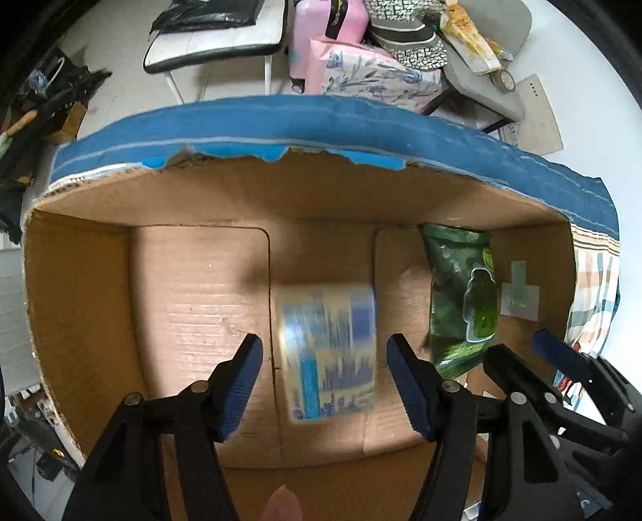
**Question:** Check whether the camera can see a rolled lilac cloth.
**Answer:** nope

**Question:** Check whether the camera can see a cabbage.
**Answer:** nope

**Question:** Can you tell how far the open cardboard box located at (192, 289) is from the camera, in cm? A rough figure will do. Say it as you would aloud.
**Answer:** seventeen centimetres

**Question:** Say how far pixel (289, 354) is from the green wipes pack located at (461, 296). I need it in cm. A rough figure will do. Say it as you would aloud.
**Answer:** thirteen centimetres

**Question:** What is the distance between the blue-and-white tissue pack located at (329, 353) and pixel (325, 265), measured point to point, in cm? A rough figure will do. Say it as you would aloud.
**Answer:** seven centimetres

